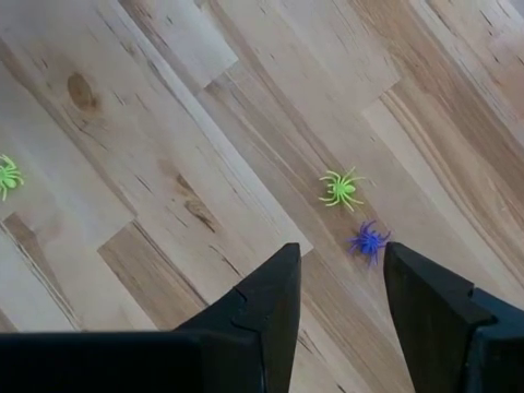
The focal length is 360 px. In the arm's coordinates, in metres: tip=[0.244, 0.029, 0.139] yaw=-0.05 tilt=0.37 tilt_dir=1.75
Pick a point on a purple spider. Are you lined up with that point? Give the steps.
Purple spider: pixel (369, 240)
Where the gripper would land: (346, 222)
Gap right in the picture ≈ 0.017 m
Gap up in the picture ≈ -0.013 m
Picture right, in the arm's axes = (cos(yaw), sin(yaw)) = (cos(-0.05), sin(-0.05)) = (0.999, -0.050)
Picture up, in the arm's axes = (-sin(yaw), cos(yaw)) = (0.050, 0.999)
Move = gap right * picture right + gap up * picture up = 0.017 * (0.999, -0.050) + (-0.013) * (0.050, 0.999) = (0.016, -0.014) m
Target = tip + move = (0.244, 0.029) + (0.016, -0.014) = (0.260, 0.015) m
Distance to move = sqrt(0.016^2 + (-0.014)^2) = 0.021 m
Lined up (within 0.02 m)? 0.021 >= 0.02, so no
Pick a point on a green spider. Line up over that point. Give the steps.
Green spider: pixel (3, 175)
Where the gripper would land: (346, 222)
Gap right in the picture ≈ -0.264 m
Gap up in the picture ≈ 0.035 m
Picture right, in the arm's axes = (cos(yaw), sin(yaw)) = (cos(-0.05), sin(-0.05)) = (0.999, -0.050)
Picture up, in the arm's axes = (-sin(yaw), cos(yaw)) = (0.050, 0.999)
Move = gap right * picture right + gap up * picture up = -0.264 * (0.999, -0.050) + 0.035 * (0.050, 0.999) = (-0.262, 0.048) m
Target = tip + move = (0.244, 0.029) + (-0.262, 0.048) = (-0.018, 0.077) m
Distance to move = sqrt((-0.262)^2 + 0.048^2) = 0.266 m
Lined up before moving (within 0.02 m)? 0.266 >= 0.02, so no
